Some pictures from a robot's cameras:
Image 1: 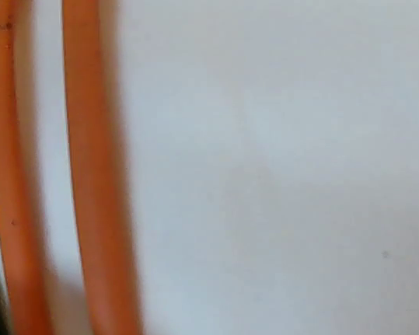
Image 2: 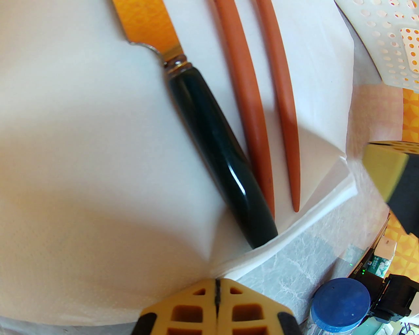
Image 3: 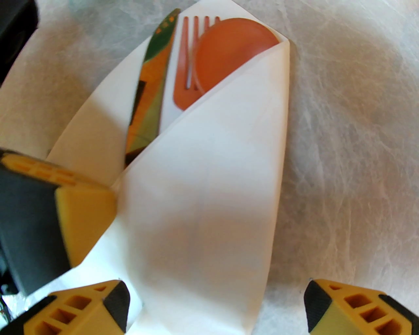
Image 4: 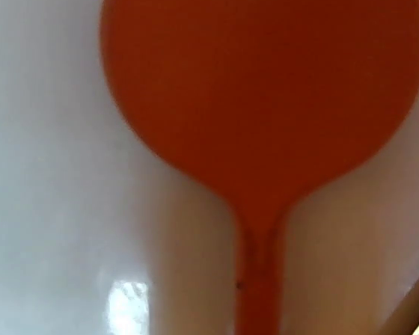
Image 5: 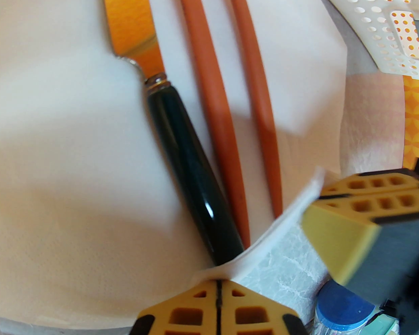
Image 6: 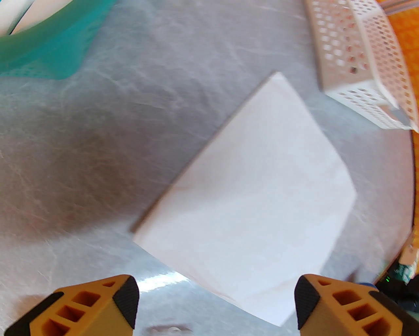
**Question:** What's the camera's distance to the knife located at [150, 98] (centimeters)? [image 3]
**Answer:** about 9.9 cm

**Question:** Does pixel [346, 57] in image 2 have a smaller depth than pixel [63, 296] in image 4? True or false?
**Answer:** false

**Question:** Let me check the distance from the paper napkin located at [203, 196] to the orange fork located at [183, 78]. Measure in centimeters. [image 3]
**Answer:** about 5.7 cm

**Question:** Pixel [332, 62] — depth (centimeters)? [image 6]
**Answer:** about 20.0 cm

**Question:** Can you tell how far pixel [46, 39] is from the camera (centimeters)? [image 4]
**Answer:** about 7.2 cm

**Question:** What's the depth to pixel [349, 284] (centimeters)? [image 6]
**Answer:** about 6.8 cm

